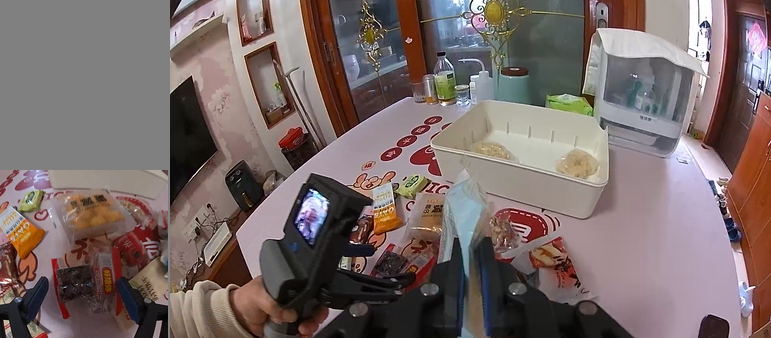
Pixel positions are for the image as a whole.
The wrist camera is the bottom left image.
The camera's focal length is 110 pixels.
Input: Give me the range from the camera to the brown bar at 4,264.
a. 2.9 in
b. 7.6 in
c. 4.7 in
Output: c. 4.7 in
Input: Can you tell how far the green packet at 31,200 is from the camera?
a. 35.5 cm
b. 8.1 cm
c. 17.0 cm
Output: c. 17.0 cm
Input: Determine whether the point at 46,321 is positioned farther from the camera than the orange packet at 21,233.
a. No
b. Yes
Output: a. No
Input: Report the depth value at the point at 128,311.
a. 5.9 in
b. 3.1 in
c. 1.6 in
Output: b. 3.1 in
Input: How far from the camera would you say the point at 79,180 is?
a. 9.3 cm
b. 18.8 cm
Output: b. 18.8 cm
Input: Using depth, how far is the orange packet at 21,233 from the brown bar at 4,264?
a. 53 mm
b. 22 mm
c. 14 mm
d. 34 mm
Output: a. 53 mm
